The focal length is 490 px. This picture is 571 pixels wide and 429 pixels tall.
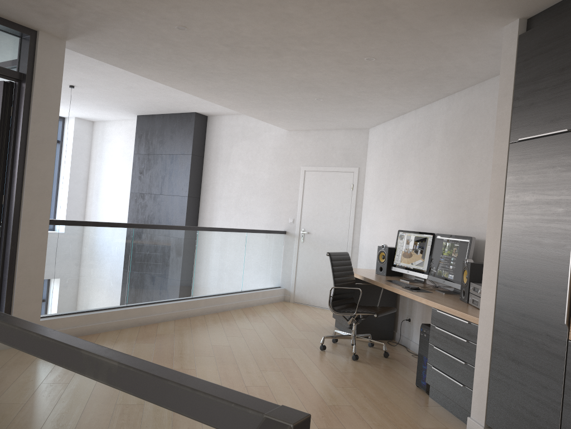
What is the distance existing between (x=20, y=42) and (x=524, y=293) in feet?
14.3

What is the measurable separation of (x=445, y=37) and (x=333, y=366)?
2901 mm

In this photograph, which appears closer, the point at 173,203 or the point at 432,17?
the point at 432,17

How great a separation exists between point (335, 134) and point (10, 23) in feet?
15.0

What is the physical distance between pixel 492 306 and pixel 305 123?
15.1ft

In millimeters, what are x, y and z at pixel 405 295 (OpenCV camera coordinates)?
(1056, 708, 4345)

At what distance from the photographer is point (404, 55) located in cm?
400

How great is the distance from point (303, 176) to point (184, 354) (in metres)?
3.96

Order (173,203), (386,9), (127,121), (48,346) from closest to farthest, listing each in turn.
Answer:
1. (48,346)
2. (386,9)
3. (173,203)
4. (127,121)

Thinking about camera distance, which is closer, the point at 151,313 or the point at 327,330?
the point at 151,313

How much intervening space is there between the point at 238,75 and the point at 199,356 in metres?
2.76

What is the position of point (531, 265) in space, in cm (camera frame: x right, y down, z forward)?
(142, 29, 286)

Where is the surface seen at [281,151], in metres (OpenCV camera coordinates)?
(-0.06, -1.02, 7.98)

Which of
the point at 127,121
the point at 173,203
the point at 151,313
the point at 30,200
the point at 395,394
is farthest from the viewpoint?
the point at 127,121

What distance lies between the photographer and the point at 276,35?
12.5ft

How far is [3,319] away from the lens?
1164 millimetres

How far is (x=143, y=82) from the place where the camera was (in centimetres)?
689

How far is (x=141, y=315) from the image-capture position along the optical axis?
538cm

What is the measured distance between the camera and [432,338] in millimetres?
3836

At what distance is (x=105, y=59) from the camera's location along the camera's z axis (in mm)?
4880

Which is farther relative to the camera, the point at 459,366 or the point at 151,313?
the point at 151,313

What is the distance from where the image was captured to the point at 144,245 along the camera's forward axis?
546 centimetres

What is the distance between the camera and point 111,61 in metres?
4.94
